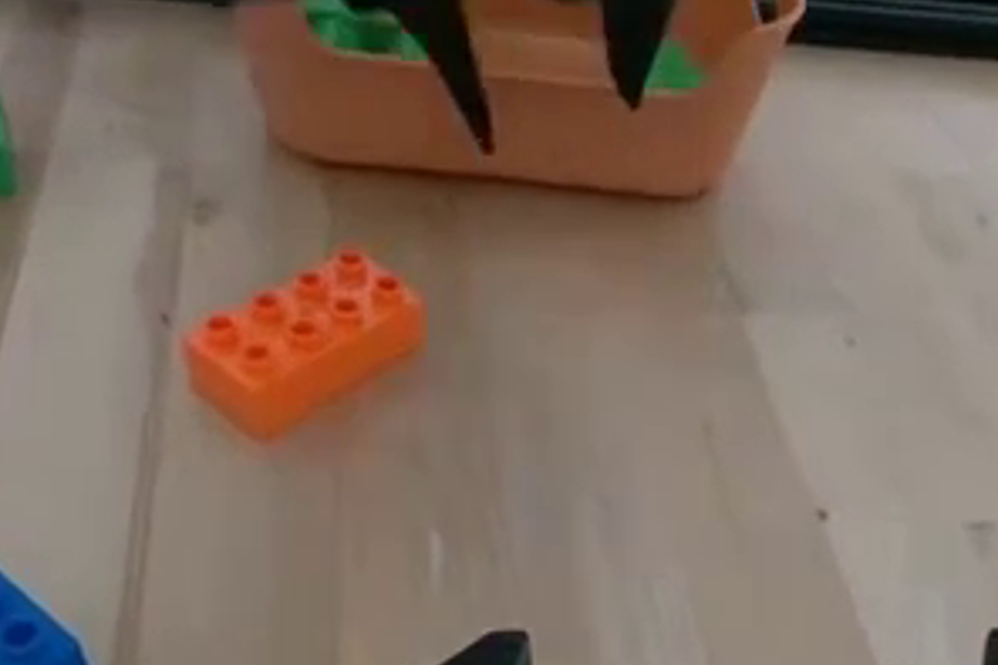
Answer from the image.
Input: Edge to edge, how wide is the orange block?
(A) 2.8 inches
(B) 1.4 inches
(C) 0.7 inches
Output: (B)
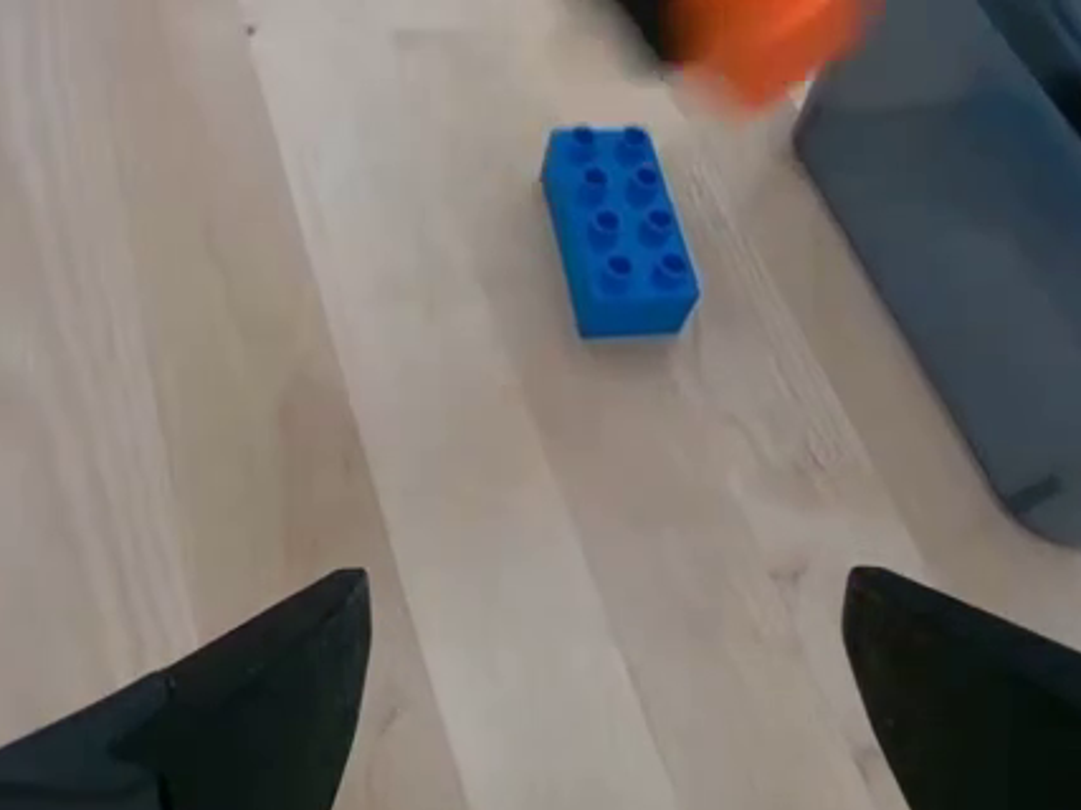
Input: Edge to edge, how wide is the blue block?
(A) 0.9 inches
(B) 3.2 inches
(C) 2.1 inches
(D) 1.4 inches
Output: (D)
